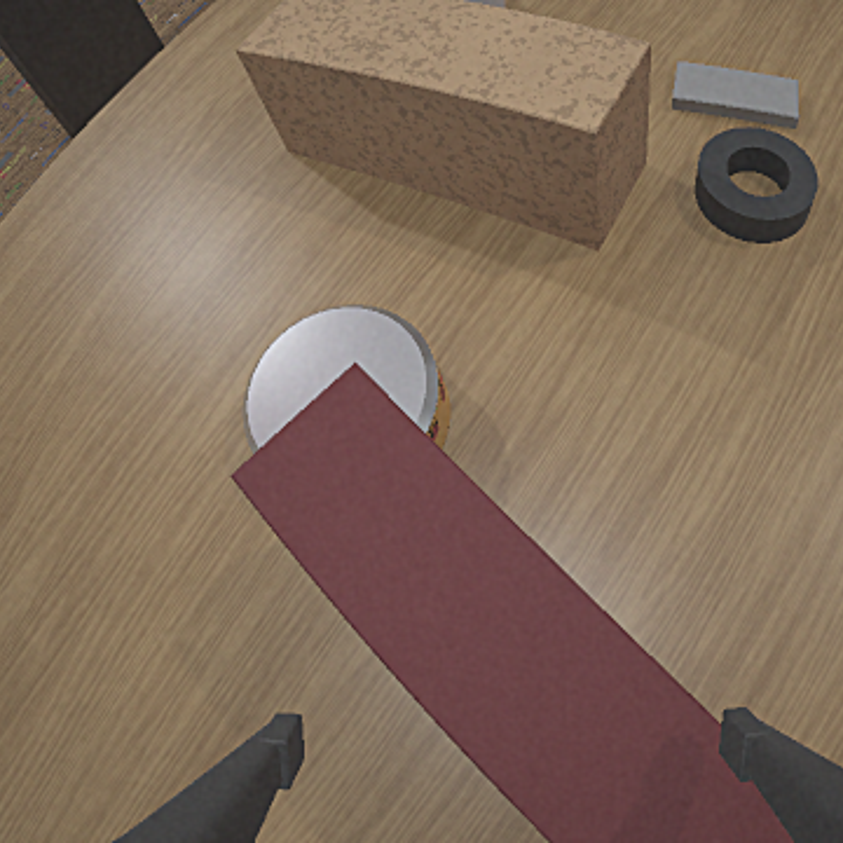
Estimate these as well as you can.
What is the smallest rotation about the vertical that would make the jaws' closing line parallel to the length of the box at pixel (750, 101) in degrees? 14 deg.
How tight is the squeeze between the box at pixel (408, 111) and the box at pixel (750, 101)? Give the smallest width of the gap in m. 0.044 metres.
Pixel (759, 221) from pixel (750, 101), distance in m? 0.089 metres.
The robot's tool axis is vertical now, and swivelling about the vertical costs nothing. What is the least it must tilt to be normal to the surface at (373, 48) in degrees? 0 deg.
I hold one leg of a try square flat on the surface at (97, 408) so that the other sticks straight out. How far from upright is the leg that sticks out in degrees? 0 deg.
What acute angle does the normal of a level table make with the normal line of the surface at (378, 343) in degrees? 0 deg.
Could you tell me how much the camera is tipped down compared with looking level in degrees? 64 deg.
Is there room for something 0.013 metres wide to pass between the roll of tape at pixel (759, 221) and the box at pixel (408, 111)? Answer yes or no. Yes.
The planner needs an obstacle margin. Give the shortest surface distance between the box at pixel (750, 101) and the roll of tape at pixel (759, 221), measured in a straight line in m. 0.023 metres.
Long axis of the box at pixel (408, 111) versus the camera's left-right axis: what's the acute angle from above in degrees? 30 deg.
